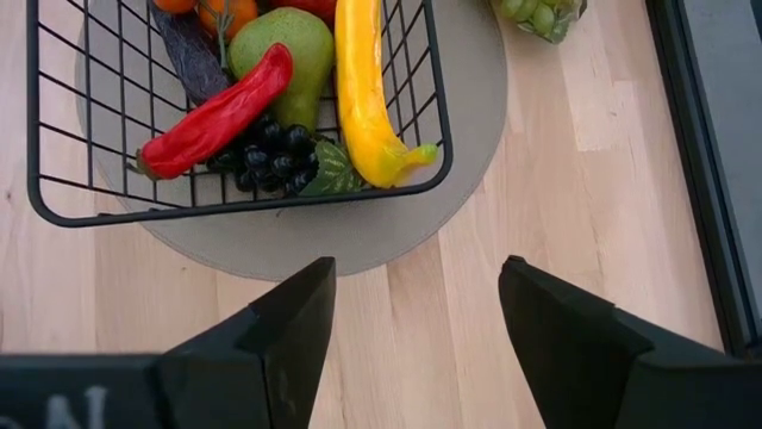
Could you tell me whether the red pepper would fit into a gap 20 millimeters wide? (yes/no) no
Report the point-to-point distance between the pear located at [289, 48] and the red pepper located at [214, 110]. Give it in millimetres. roughly 70 millimeters
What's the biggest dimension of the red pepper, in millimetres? roughly 128 millimeters
